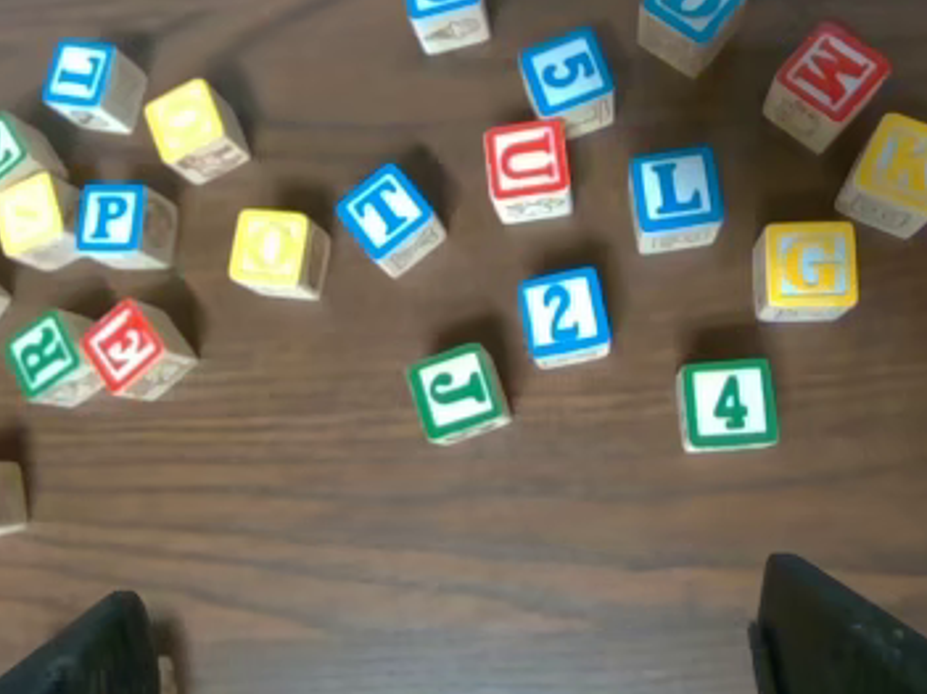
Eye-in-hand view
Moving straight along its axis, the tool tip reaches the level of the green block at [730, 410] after 19.2 cm.
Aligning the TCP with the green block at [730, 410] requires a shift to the right.
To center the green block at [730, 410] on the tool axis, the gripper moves 10.4 cm to the right and 7.6 cm down.
